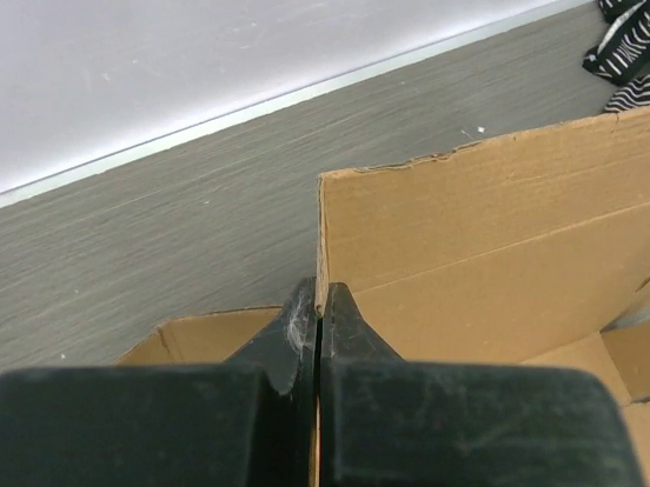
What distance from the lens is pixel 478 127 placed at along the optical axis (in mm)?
472

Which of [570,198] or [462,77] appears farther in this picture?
[462,77]

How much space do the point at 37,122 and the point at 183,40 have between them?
0.469 feet

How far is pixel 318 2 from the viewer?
412 mm

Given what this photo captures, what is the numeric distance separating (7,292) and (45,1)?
23.3 centimetres

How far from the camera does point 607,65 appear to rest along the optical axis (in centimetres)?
49.9

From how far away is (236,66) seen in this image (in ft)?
1.41

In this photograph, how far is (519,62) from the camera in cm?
50.9

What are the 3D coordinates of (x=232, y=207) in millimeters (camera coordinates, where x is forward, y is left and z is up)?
(424, 85, 33)

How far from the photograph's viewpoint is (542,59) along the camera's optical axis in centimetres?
51.3

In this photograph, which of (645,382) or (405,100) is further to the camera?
(405,100)

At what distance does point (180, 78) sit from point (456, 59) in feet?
0.98

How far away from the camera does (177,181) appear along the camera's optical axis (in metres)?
0.43

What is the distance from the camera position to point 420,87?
48.8cm

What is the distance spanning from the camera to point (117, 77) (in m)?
0.38

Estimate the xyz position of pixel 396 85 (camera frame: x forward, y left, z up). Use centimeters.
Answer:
(48.8, -7.6, 16.9)

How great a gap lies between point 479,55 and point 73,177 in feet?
1.46

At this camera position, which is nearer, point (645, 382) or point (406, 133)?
point (645, 382)

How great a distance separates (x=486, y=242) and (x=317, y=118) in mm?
306

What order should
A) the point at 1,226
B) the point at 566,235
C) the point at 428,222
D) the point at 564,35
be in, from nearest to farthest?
1. the point at 428,222
2. the point at 566,235
3. the point at 1,226
4. the point at 564,35

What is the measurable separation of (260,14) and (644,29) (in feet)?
1.42

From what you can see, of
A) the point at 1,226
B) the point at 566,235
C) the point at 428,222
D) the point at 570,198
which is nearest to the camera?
the point at 428,222

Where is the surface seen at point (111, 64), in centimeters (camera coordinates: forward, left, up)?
(37.1, 17.5, 14.7)
